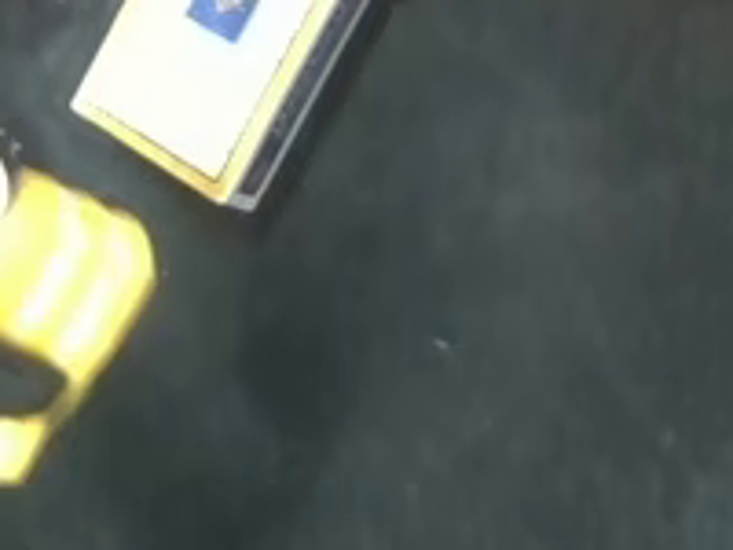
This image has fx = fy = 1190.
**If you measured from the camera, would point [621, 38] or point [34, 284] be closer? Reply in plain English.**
Should be point [34, 284].

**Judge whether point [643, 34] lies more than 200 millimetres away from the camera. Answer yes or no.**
Yes

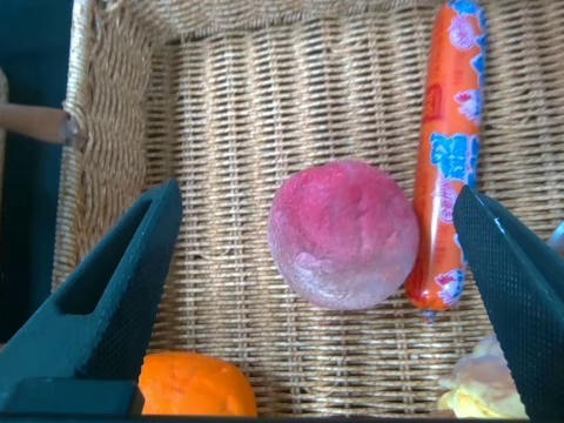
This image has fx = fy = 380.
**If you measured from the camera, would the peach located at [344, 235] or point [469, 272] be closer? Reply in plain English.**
Should be the peach located at [344, 235].

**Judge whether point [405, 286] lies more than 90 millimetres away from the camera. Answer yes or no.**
Yes

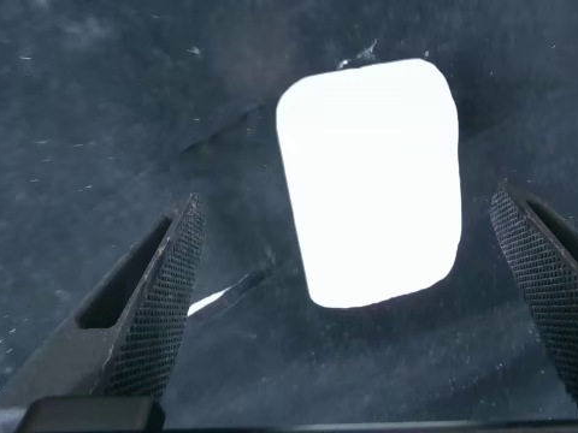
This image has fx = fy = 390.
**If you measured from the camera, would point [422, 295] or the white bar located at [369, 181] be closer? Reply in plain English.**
Should be the white bar located at [369, 181].

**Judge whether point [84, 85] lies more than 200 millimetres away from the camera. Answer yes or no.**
No

